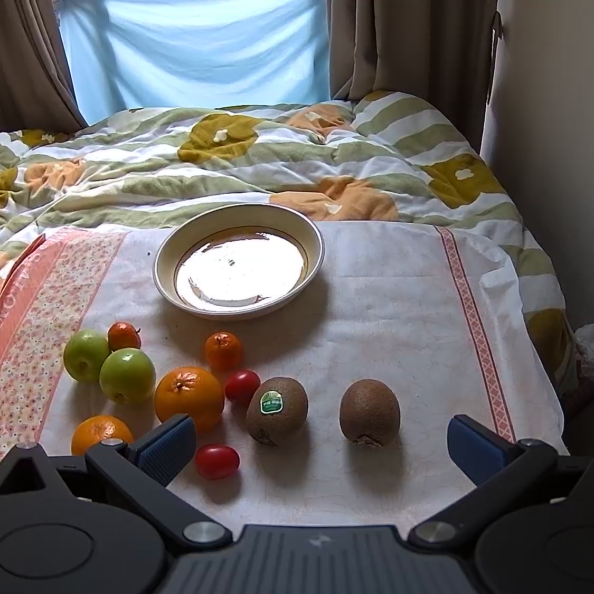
Input: which of the green sticker at x=275, y=406 and the cloth at x=392, y=328 does the camera see from farther away
Output: cloth
Input: If I drew a straight line from the cloth at x=392, y=328 to the green sticker at x=275, y=406, how long would it be, in millimetres? Number only.
Output: 163
Input: Can you estimate how wide the bare kiwi at x=369, y=412 actually is, in millimetres? Number only.
Output: 50
Input: In three-dimensional space, how far apart are the bare kiwi at x=369, y=412 and the small tomato at x=218, y=461, in millimetres? Number only.
Output: 127
